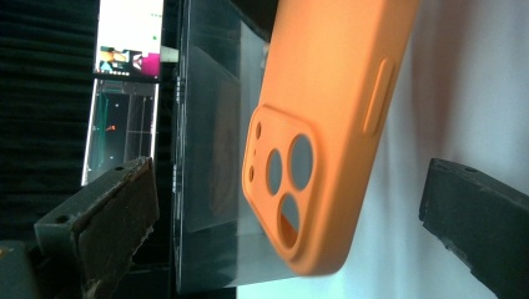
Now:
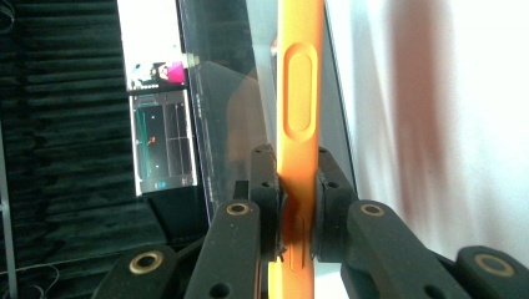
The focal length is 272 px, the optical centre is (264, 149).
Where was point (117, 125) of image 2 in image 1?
[74, 107]
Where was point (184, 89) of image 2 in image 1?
[156, 83]
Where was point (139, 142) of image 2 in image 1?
[95, 129]
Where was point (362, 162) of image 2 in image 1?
hidden
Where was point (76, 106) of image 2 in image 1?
[30, 78]
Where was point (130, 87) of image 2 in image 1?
[97, 69]
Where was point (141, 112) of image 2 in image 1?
[104, 98]
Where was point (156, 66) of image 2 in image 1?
[131, 54]
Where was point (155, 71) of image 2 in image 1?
[128, 59]
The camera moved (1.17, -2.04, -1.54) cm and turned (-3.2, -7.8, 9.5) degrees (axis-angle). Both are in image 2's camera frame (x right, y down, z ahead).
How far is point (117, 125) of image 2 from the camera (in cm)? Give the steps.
Match in image 1: (74, 107)
Lens distortion: small
With the camera's turn undone = (74, 107) rotated by (3.2, 7.8, -9.5) degrees = (118, 122)
Shift in y = 122 − 125 = -3 px, too small to triangulate
Depth by eye ≈ 203.2 cm
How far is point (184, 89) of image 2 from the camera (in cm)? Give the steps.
Match in image 1: (156, 83)
Lens distortion: small
With the camera's turn undone = (156, 83) rotated by (3.2, 7.8, -9.5) degrees = (186, 85)
Shift in y = 85 − 89 = -4 px, too small to triangulate
Depth by eye ≈ 169.2 cm
